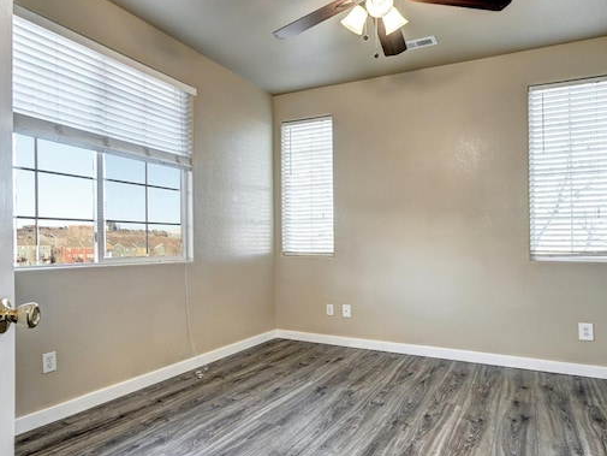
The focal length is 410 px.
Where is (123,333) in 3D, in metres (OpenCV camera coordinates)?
(-1.27, 0.74, 2.89)

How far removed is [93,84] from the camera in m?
2.71

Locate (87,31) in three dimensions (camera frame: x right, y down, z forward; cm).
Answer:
(-138, -125, 265)

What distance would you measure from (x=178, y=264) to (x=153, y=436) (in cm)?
139

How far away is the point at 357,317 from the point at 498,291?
1.34 meters

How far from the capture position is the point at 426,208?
3909mm

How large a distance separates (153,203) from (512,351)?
3.23m

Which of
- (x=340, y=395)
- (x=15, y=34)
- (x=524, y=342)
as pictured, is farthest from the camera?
(x=524, y=342)

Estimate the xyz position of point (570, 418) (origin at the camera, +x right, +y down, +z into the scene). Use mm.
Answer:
(1634, 1164, 2539)

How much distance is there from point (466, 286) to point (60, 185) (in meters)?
3.29

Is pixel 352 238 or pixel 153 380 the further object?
pixel 352 238

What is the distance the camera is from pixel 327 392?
9.70 feet

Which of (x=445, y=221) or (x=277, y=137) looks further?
(x=277, y=137)

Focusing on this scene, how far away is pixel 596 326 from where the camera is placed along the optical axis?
10.8 ft

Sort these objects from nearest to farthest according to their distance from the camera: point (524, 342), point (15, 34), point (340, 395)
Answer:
1. point (15, 34)
2. point (340, 395)
3. point (524, 342)

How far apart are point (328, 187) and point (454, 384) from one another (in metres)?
2.24

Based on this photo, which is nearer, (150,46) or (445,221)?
(150,46)

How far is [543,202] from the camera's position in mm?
3504

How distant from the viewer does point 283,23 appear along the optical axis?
10.1 feet

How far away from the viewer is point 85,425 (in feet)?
7.89

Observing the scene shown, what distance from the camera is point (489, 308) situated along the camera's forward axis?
3.65 meters

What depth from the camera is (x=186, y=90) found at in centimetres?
343

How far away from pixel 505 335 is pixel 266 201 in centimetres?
264
